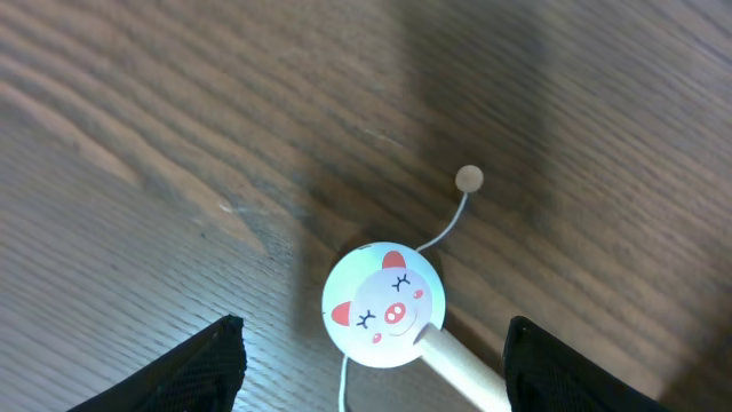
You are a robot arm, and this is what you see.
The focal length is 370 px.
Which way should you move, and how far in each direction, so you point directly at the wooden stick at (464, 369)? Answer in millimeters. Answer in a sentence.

Go 40 mm right and 54 mm down.

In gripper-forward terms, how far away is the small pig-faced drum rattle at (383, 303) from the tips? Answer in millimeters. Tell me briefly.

Around 46 mm to go.

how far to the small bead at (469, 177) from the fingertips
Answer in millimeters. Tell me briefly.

My estimate: 97 mm.

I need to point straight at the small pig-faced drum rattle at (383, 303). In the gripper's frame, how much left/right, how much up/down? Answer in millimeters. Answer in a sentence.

It's 7 mm right and 28 mm down.

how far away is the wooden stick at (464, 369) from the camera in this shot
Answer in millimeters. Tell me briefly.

152 mm, roughly.

